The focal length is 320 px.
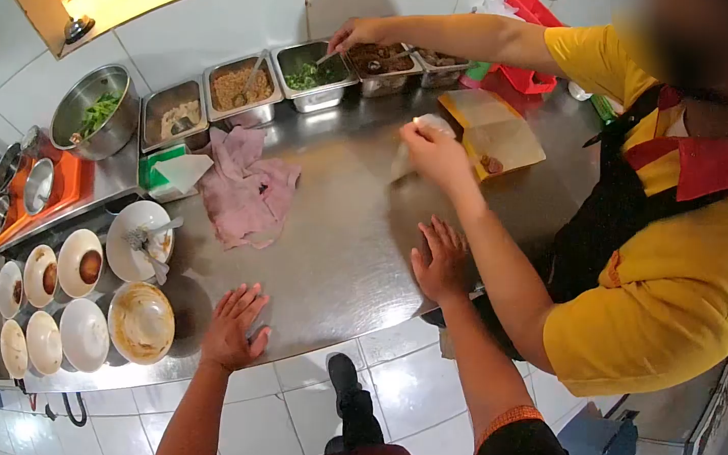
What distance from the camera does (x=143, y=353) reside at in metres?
0.458

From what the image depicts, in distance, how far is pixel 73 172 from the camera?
1.427 feet

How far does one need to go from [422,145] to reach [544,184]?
1.354ft

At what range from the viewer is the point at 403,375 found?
4.373 ft

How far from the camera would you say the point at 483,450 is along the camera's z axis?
0.925 ft

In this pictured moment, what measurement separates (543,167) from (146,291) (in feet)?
3.086

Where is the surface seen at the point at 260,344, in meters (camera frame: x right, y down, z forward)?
(-0.177, 0.207, 0.506)

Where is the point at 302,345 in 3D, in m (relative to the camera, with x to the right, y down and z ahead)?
(-0.109, 0.220, 0.544)

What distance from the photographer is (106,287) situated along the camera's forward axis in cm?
50.1

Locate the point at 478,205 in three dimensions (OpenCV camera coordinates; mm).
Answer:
(160, -30, 418)

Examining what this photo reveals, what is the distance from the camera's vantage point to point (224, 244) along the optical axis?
57.2 cm

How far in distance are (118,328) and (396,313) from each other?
548mm

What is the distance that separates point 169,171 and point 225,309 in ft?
0.969

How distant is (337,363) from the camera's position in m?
1.295

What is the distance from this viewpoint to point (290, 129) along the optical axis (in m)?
0.707

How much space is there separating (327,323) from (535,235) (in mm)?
461

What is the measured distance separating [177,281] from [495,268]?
583 mm

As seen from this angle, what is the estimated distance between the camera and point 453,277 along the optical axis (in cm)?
54.9
